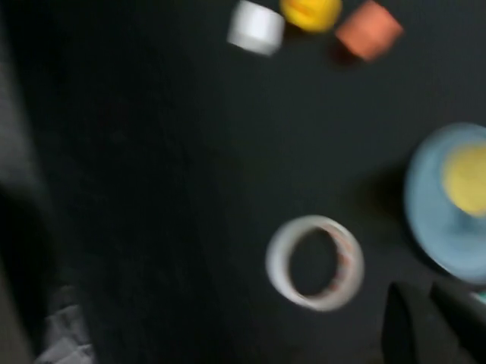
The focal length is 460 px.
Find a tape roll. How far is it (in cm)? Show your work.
Position in the image: (338, 293)
Edge pixels: (293, 302), (337, 223)
Apparent size = √((337 - 293)² + (302 - 223)²) = 90 px
Real size ≈ 10.1 cm
Depth = focal length · real size / apparent size = 460 · 10.1 / 90 = 51.6 cm
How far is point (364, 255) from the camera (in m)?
0.53
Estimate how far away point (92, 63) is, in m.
0.45
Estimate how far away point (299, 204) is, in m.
0.51
